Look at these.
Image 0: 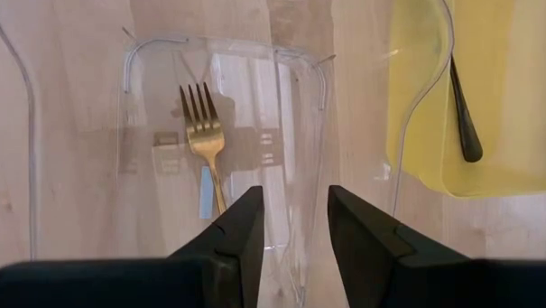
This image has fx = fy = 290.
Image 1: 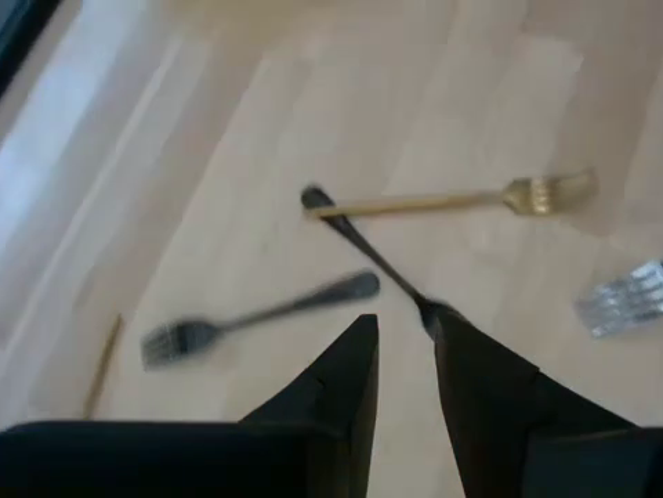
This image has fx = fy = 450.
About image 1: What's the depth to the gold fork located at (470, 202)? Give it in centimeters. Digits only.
28.8
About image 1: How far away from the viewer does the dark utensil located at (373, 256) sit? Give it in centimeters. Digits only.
29.4
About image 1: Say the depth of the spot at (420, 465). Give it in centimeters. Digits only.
25.2
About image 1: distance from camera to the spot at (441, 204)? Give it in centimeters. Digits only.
29.2
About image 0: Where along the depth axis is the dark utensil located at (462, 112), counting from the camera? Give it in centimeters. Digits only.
25.0
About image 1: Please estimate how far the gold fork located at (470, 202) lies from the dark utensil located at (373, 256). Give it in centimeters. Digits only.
7.2
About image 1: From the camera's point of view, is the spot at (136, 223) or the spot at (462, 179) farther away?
spot at (136, 223)
